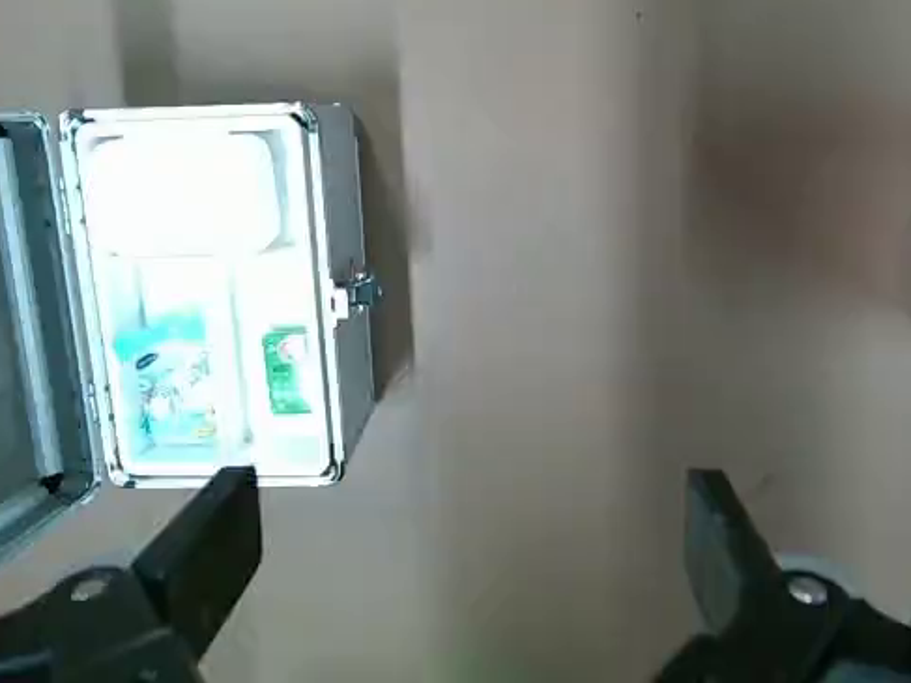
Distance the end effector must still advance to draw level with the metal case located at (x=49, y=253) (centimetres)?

About 29.7 centimetres, forward only.

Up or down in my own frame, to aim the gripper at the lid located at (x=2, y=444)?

To aim directly at the lid located at (x=2, y=444), the end effector must shift, in its own frame, down.

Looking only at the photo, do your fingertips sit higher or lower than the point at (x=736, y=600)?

In the photo, the fingertips appear higher than the point at (x=736, y=600).

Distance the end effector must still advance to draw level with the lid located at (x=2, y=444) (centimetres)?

About 26.8 centimetres, forward only.

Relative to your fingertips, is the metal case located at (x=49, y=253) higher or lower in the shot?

In the shot, the metal case located at (x=49, y=253) appears higher than the fingertips.

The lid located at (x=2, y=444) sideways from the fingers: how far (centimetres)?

From here, 31.1 centimetres to the left.

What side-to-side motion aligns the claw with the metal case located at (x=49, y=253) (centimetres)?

For the metal case located at (x=49, y=253): 29.2 centimetres to the left.

